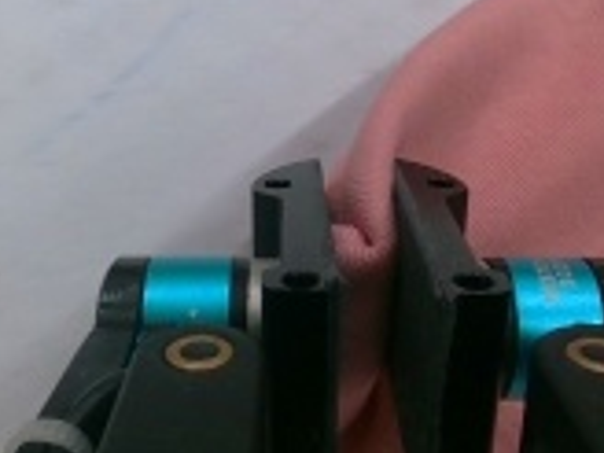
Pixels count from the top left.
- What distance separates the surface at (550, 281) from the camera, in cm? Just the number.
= 9
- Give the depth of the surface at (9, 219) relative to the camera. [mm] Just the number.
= 131
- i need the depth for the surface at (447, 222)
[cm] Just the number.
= 9
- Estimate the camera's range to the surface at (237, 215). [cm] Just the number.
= 14
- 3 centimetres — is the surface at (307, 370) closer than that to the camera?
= no
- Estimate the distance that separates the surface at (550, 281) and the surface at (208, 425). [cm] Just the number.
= 4
